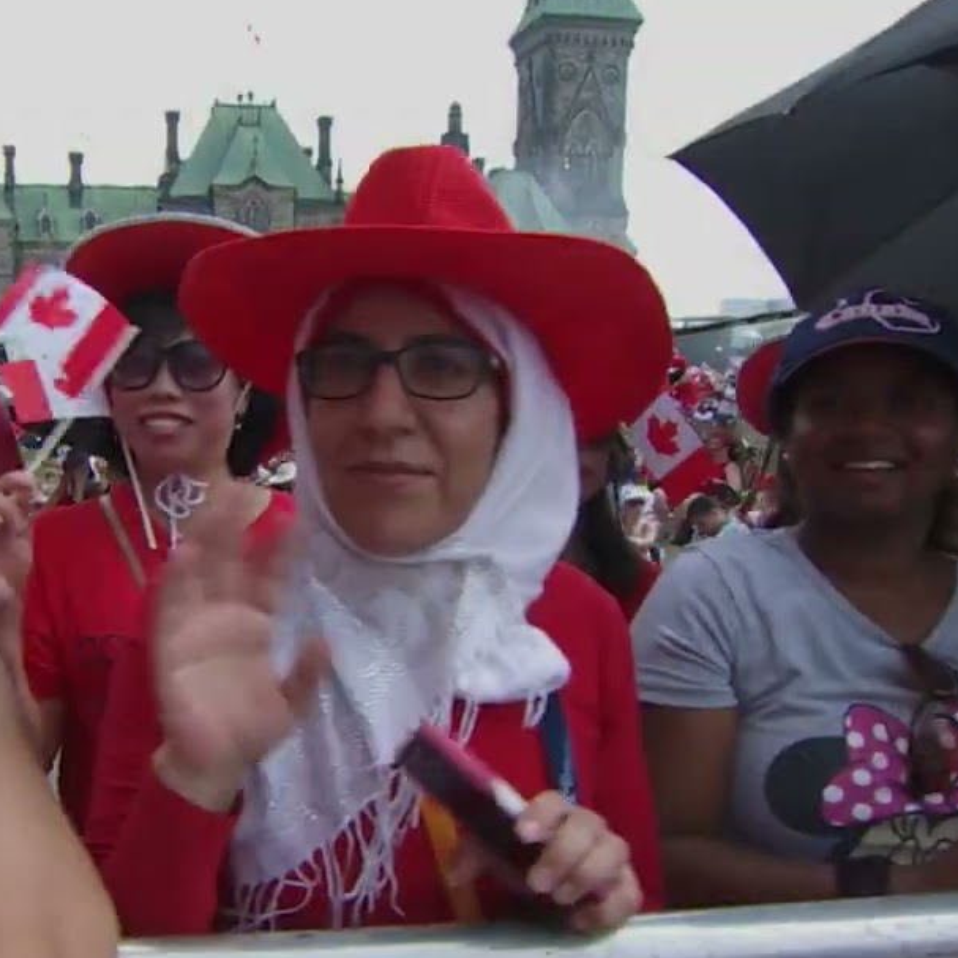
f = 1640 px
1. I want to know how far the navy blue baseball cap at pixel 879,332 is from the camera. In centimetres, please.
136.6
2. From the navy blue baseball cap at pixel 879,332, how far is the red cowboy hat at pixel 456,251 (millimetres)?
435
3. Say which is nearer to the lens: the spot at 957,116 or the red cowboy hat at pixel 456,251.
red cowboy hat at pixel 456,251
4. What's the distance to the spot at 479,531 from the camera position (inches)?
45.9
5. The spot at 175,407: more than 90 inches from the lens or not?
No.
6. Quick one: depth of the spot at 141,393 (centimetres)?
170.4
